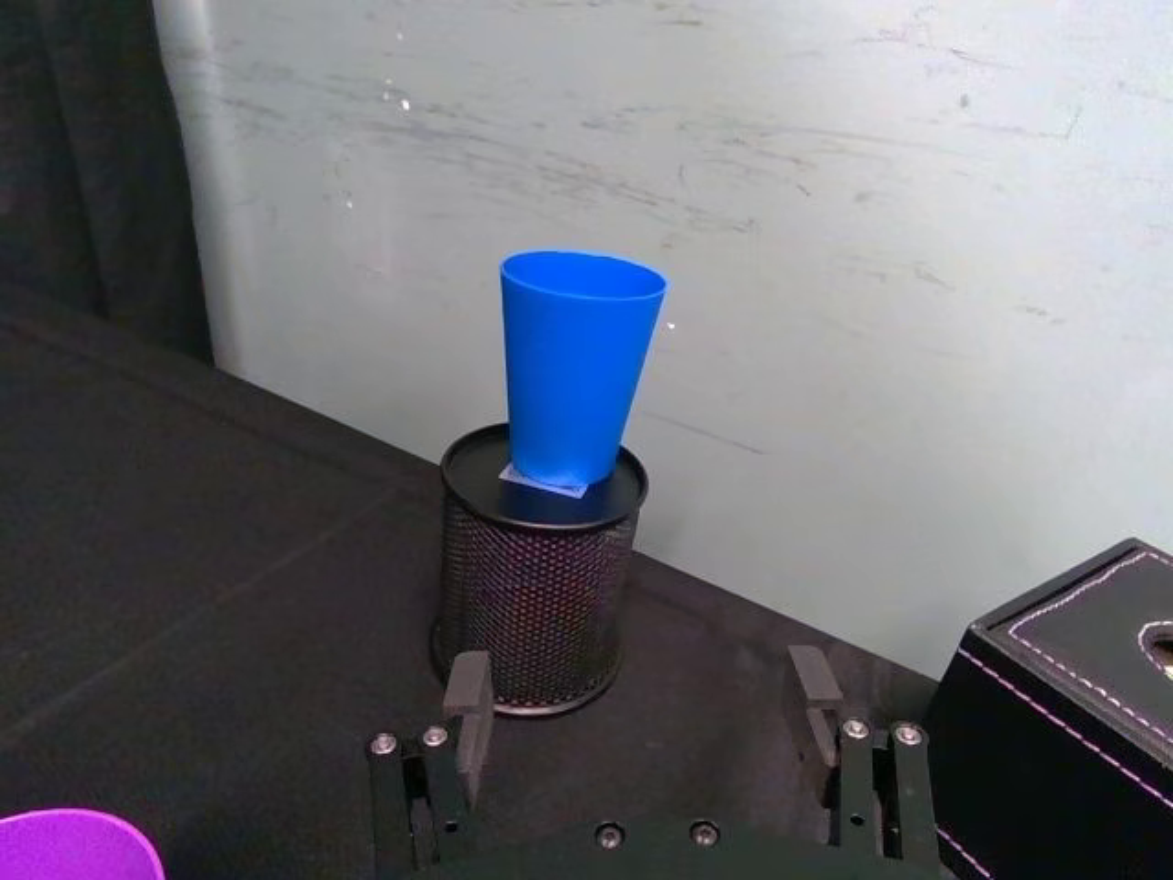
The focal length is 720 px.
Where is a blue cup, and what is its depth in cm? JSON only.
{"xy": [580, 310], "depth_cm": 24.5}
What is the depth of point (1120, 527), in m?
0.512
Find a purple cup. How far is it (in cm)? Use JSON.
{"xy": [55, 844], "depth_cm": 17.4}
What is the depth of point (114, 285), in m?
0.791
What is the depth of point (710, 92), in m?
0.553
